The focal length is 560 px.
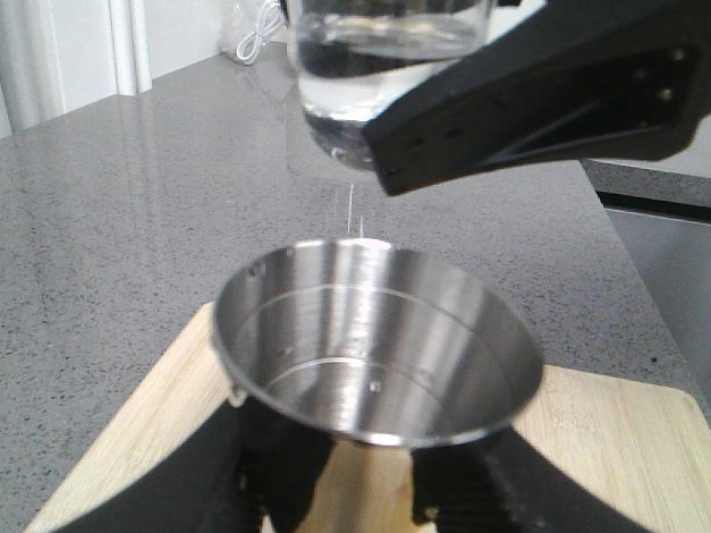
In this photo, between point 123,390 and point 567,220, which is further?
point 567,220

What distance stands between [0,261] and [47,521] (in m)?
0.234

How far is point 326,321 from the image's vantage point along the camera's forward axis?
110mm

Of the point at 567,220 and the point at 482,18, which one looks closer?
the point at 482,18

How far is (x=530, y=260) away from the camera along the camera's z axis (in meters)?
0.464

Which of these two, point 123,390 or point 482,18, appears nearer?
point 482,18

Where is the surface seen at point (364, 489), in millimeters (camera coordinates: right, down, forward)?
(1, 28, 72)

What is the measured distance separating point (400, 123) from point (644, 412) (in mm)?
260

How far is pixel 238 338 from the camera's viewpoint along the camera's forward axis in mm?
94

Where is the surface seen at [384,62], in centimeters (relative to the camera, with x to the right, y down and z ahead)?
(0.6, -3.8, 10.4)

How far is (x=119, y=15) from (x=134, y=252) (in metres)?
0.457

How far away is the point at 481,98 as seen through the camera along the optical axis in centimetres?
10.4

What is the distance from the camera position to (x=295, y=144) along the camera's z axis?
2.156 feet

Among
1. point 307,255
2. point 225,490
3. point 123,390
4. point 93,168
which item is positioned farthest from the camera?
point 93,168

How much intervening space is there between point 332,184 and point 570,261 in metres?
0.237

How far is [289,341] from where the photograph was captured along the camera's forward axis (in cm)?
10.7

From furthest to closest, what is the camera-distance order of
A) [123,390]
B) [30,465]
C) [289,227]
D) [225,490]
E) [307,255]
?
[289,227]
[123,390]
[30,465]
[307,255]
[225,490]

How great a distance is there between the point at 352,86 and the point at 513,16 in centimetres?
5.5

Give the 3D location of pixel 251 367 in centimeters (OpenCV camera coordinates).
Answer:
(-2.0, 1.9, 10.6)

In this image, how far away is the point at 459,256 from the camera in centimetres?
45.5

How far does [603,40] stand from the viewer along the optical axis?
9.7 cm

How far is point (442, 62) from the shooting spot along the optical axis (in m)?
0.105
